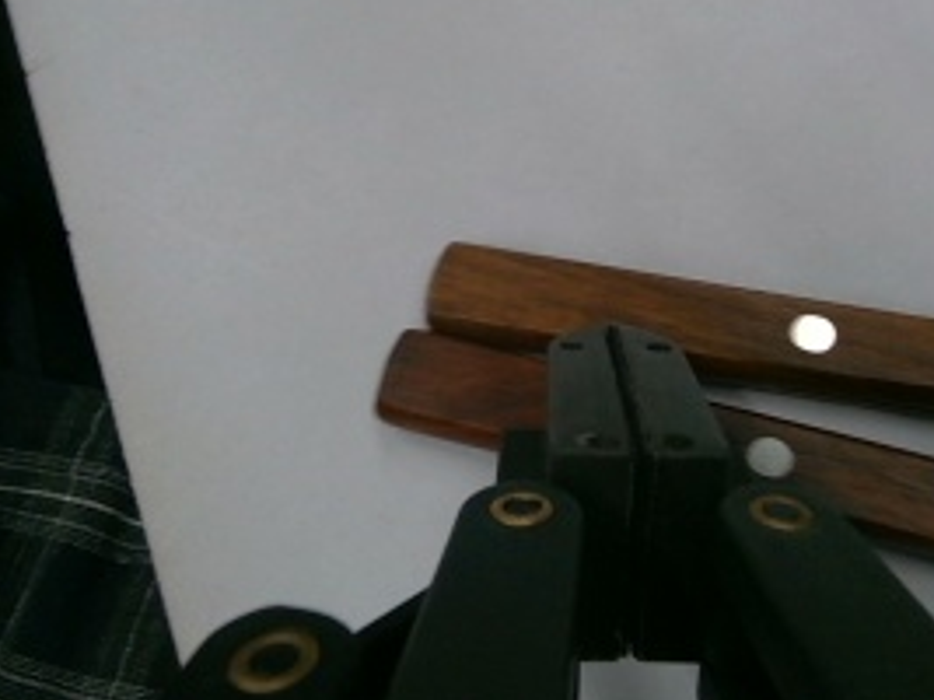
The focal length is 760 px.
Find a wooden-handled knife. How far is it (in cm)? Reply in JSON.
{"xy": [760, 337], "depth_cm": 11.6}
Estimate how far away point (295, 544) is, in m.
0.120
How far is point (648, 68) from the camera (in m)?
0.148
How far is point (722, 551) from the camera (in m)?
0.068
